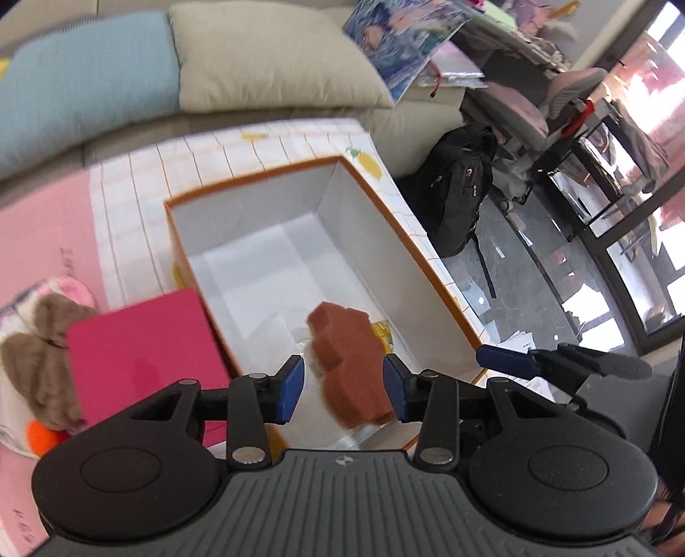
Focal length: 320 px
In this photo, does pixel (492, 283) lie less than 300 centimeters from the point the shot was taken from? yes
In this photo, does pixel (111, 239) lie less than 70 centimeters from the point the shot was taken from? yes
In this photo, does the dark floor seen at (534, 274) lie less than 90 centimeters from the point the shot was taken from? no
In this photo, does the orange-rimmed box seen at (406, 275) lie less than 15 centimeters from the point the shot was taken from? no
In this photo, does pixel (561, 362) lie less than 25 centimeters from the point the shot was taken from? yes
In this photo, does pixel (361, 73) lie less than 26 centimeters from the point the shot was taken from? no
